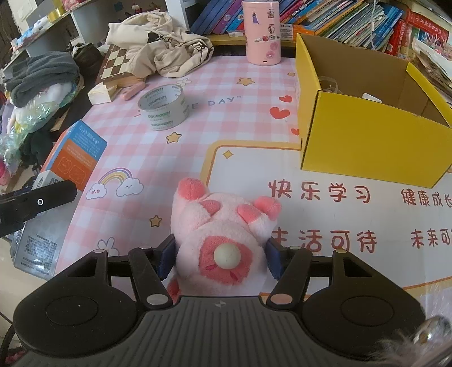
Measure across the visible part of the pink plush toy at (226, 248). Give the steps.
True span ~ 5.3 cm
Edges: (175, 237), (265, 257)
Apparent span = sqrt((265 - 175)**2 + (257 - 237)**2) = 92 px
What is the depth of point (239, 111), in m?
0.34
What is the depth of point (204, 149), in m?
0.30
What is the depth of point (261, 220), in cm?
12.5
